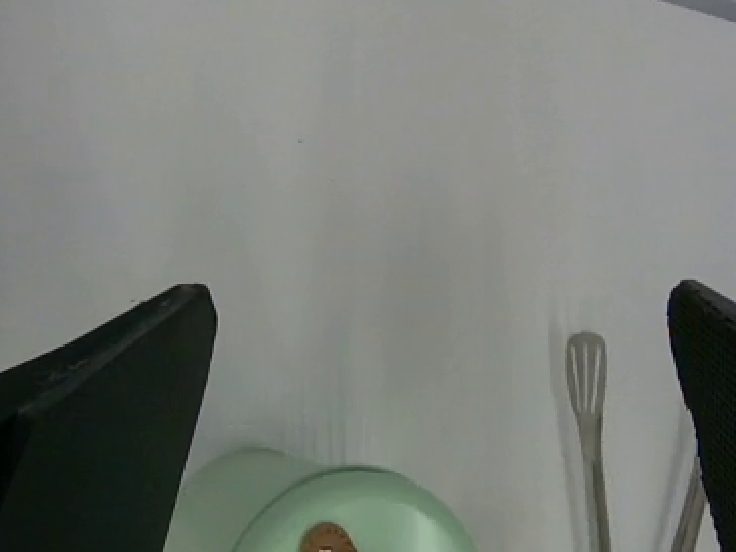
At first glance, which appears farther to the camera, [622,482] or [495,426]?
[622,482]

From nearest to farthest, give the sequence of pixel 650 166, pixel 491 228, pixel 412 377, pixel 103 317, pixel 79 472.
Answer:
pixel 79 472, pixel 103 317, pixel 412 377, pixel 491 228, pixel 650 166

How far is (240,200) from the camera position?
0.478 m

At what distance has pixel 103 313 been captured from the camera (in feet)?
1.450

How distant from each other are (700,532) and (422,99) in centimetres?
37.9

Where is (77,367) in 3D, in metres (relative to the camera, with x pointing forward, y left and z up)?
(0.108, 0.038, -0.012)

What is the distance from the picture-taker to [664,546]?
0.568 m

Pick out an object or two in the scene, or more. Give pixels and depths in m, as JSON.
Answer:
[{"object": "table", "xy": [440, 295], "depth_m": 0.522}]

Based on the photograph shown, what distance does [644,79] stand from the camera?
61.9cm

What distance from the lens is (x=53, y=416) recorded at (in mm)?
97

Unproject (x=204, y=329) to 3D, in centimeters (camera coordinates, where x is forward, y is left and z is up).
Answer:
(15.1, 3.0, -1.0)

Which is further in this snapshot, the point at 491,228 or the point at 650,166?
the point at 650,166

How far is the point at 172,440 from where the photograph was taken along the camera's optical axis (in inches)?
5.32

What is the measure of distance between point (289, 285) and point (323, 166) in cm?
7.9

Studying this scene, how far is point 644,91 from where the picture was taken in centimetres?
61.7

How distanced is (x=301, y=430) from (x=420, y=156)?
19.4 centimetres

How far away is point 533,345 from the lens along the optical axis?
0.545m

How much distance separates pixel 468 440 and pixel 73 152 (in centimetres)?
29.7
